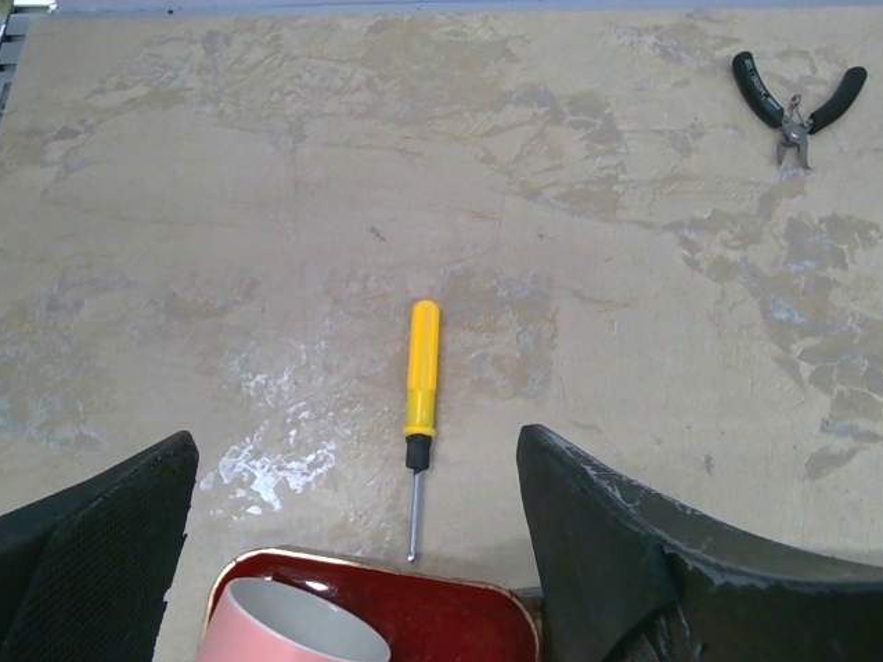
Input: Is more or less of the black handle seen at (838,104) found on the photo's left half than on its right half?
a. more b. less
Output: b. less
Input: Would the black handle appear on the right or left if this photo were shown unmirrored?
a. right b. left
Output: a. right
